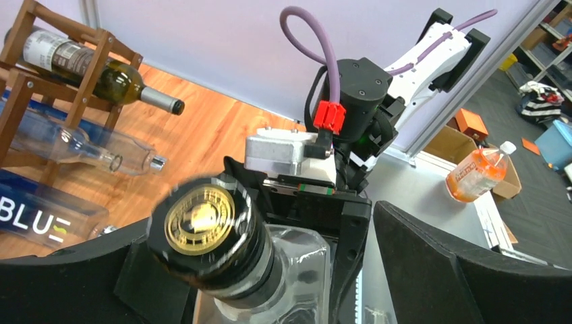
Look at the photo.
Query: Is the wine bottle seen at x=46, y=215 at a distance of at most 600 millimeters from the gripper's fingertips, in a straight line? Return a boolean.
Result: true
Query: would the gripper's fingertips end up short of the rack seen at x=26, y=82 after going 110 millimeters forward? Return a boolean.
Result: true
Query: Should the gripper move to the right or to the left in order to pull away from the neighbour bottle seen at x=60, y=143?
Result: right
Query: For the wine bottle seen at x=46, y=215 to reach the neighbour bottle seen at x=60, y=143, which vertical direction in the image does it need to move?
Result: up
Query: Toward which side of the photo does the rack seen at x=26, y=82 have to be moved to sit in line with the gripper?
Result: right
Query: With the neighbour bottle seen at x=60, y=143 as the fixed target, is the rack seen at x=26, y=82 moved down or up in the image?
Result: down
